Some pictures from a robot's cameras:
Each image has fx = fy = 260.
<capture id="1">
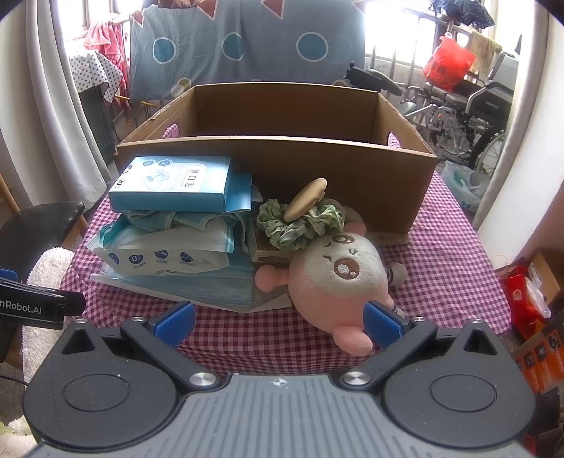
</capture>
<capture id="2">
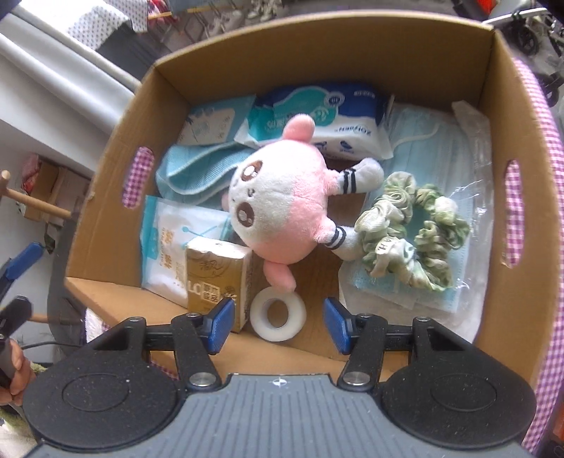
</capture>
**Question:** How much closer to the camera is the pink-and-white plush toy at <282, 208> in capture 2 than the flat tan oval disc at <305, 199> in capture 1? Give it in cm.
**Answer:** 4.2 cm

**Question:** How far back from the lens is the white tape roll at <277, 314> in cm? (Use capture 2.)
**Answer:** 21.9 cm

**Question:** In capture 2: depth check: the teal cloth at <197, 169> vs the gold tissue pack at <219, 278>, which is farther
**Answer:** the teal cloth

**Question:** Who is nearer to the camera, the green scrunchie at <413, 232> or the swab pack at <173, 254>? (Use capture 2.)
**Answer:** the green scrunchie

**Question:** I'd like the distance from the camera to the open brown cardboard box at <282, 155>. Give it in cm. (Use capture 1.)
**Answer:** 25.3 cm

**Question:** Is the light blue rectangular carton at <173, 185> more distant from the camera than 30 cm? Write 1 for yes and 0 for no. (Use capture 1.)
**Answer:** 0

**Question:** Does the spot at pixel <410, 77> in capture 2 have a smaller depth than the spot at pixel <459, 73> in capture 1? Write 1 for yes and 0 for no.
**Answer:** 1

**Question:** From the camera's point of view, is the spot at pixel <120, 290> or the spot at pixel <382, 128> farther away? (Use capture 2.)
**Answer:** the spot at pixel <120, 290>

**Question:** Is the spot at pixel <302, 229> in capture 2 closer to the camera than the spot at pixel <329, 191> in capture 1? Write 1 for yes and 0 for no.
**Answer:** 1

